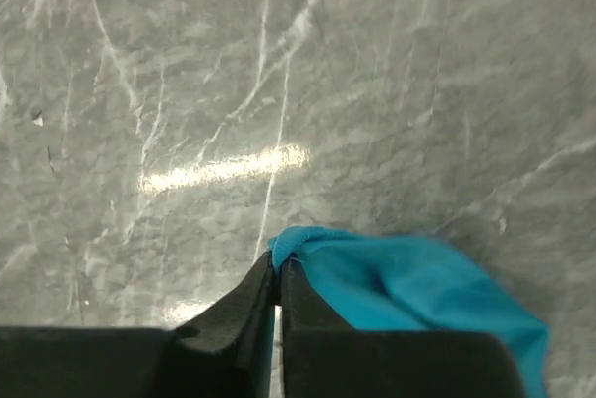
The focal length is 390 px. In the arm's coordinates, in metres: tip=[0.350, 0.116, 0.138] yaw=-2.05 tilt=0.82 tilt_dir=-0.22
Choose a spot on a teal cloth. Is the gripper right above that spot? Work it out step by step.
Teal cloth: pixel (441, 292)
Going straight down, the gripper lands at: (336, 225)
Gap right in the image ≈ 0.068 m
Gap up in the image ≈ -0.038 m
Image right, in the arm's axes = (cos(yaw), sin(yaw)) = (cos(-2.05), sin(-2.05)) = (-0.461, -0.887)
Image up, in the arm's axes = (-sin(yaw), cos(yaw)) = (0.887, -0.461)
Move = gap right · image right + gap up · image up = 0.068 · (-0.461, -0.887) + (-0.038) · (0.887, -0.461) = (-0.065, -0.043) m
Target = tip + move = (0.350, 0.116) + (-0.065, -0.043) = (0.285, 0.073) m
Distance to move = √((-0.065)² + (-0.043)²) = 0.078 m
Lined up (within 0.02 m)? 0.078 ≥ 0.02, so no
